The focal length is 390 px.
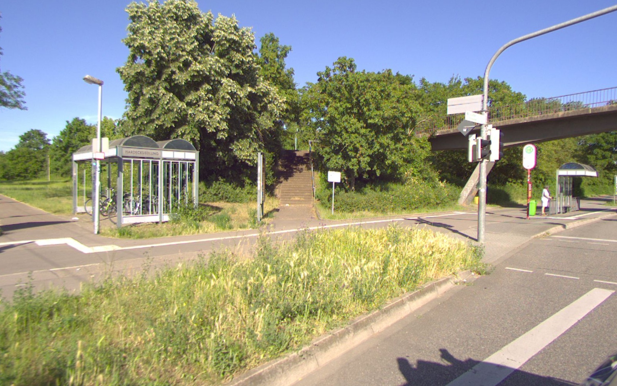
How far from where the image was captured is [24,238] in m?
9.92

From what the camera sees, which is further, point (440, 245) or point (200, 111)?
point (200, 111)

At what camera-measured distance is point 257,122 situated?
72.9 feet

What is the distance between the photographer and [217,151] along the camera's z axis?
19.7 meters

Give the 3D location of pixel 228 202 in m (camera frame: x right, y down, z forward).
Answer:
(-4.27, 0.47, 20.26)

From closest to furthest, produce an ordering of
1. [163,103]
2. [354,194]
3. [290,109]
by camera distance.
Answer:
[163,103] → [354,194] → [290,109]

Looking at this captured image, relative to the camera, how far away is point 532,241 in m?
11.7

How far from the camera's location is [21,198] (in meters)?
22.3

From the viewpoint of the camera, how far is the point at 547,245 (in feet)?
35.0

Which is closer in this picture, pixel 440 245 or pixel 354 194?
pixel 440 245

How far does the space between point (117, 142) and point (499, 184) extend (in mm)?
34551

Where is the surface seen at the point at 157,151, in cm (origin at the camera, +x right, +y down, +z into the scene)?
(-523, -139, 1312)

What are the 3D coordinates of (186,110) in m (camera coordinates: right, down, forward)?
(-5.46, -3.55, 16.91)

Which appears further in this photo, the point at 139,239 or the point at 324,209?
the point at 324,209

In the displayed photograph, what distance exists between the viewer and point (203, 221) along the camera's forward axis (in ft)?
42.9

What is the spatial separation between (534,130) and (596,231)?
11.9 meters

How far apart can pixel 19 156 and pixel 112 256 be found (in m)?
83.5

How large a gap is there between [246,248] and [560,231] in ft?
40.7

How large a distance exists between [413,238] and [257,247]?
4.01m

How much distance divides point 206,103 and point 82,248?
9.45m

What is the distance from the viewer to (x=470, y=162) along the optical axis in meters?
36.7

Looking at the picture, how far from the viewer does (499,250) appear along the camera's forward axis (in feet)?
32.0

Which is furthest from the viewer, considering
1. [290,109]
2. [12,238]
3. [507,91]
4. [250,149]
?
[507,91]
